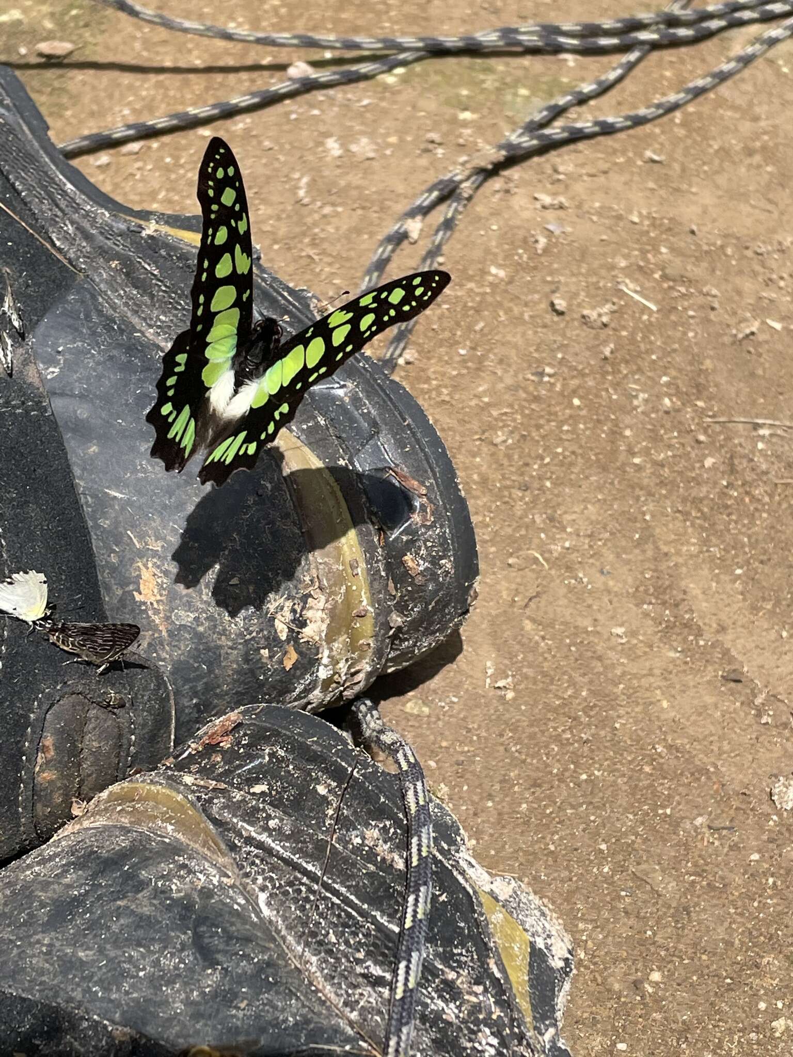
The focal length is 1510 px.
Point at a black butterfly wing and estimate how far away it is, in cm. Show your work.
Position in the image: (209, 314)
Edges: (178, 469), (228, 146)
Apparent size = sqrt((228 - 178)^2 + (469 - 146)^2) = 327 px
Real size ≈ 5.8 cm
Depth = focal length * real size / apparent size = 1510 * 5.8 / 327 = 26.8 cm
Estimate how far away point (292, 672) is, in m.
0.283
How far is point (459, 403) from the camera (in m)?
0.382
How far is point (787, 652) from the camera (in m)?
0.346
